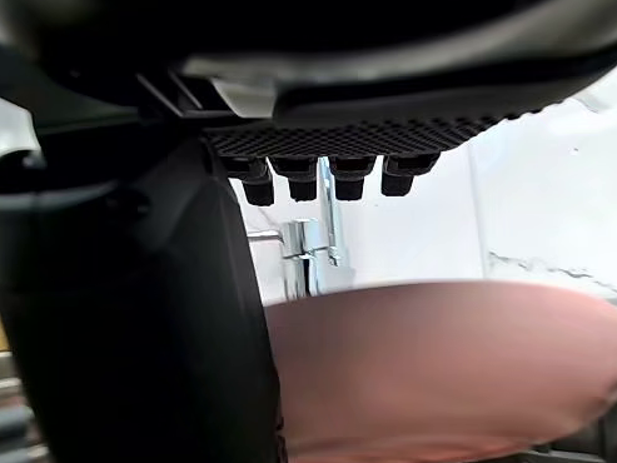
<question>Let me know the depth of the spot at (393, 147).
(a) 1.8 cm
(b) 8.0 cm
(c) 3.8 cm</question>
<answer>b</answer>
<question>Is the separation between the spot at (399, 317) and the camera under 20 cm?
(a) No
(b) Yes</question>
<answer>b</answer>
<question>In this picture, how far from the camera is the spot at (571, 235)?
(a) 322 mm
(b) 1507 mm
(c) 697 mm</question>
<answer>a</answer>
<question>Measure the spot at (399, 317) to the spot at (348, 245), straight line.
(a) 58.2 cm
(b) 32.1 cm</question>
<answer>b</answer>
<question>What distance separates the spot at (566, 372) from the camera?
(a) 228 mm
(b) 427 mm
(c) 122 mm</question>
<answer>c</answer>
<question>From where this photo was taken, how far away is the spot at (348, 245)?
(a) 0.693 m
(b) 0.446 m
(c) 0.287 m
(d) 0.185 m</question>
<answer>b</answer>
